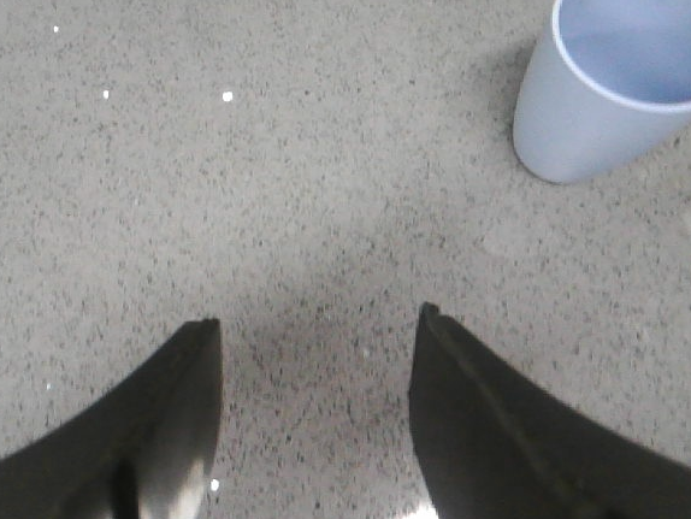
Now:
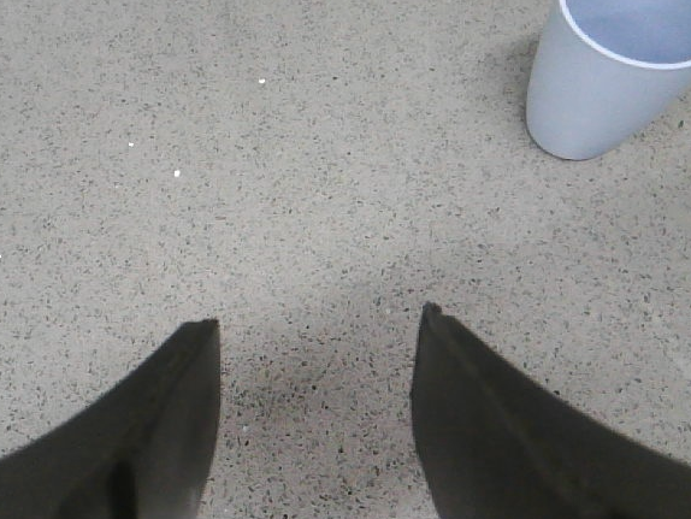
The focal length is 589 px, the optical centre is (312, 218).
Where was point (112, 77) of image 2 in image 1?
[62, 93]
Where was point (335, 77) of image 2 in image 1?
[307, 91]
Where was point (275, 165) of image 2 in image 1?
[243, 192]
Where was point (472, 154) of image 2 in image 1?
[455, 178]
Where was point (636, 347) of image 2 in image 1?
[628, 390]
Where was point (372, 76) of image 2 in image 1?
[347, 90]
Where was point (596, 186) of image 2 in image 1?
[587, 211]
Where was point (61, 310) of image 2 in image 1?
[13, 360]
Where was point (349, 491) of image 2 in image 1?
out of view
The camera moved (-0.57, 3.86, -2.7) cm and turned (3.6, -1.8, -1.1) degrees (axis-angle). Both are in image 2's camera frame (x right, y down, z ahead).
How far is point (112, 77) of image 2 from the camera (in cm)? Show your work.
In image 1: (62, 93)
Lens distortion: small
Without the rotation = (62, 93) rotated by (-3.6, 1.8, 1.1) degrees = (88, 128)
Parallax in y = 128 - 77 = 51 px
Pixels from centre = 128 - 218 = -90 px
Depth = (focal length · move down - pixels from centre · move ahead) / parallax = (589 · 3.86 - (-90) · (-2.7)) / 51 = (2273.54 - 243) / 51 = 2030.54 / 51 = 39.8 cm
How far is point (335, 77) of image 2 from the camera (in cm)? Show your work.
In image 1: (307, 91)
Lens distortion: small
Without the rotation = (307, 91) rotated by (-3.6, 1.8, 1.1) degrees = (328, 129)
Parallax in y = 129 - 77 = 52 px
Pixels from centre = 129 - 218 = -89 px
Depth = (focal length · move down - pixels from centre · move ahead) / parallax = (589 · 3.86 - (-89) · (-2.7)) / 52 = (2273.54 - 240.3) / 52 = 2033.24 / 52 = 39.1 cm
